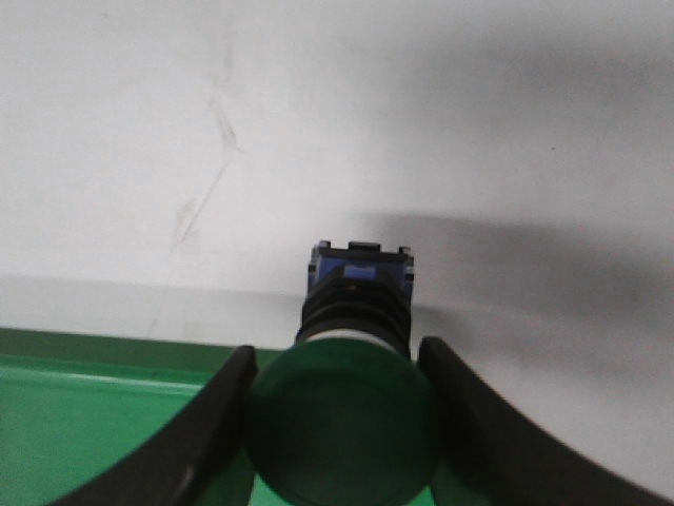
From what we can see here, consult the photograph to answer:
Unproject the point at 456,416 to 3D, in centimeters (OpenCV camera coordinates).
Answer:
(2.0, 2.9, 8.5)

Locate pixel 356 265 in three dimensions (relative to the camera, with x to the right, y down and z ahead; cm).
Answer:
(0.6, 0.7, 14.6)

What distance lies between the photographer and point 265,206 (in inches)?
8.16

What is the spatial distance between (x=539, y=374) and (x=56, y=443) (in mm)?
214

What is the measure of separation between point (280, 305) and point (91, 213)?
0.282 ft

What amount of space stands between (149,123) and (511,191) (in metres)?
0.14

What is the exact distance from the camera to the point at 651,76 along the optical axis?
18.5 cm

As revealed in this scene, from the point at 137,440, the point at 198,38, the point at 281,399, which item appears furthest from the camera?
the point at 137,440

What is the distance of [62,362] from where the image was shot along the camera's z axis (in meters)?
0.20

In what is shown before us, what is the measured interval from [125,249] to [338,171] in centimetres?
9.4

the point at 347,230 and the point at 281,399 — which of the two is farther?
the point at 347,230

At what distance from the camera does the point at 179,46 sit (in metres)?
0.20

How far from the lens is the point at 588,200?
19.6cm

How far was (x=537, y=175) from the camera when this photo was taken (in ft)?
0.64

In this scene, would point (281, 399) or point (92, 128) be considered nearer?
point (281, 399)

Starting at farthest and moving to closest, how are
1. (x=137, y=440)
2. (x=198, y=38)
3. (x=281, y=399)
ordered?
(x=137, y=440), (x=198, y=38), (x=281, y=399)

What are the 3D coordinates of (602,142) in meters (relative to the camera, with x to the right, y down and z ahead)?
(0.098, -0.036, 0.191)

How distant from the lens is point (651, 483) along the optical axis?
0.22 meters

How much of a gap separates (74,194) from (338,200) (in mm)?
108

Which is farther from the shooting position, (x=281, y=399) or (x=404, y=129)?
(x=404, y=129)

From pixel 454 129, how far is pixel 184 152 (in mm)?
105

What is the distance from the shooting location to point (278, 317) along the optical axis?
21.4 centimetres

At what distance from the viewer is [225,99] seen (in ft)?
0.66
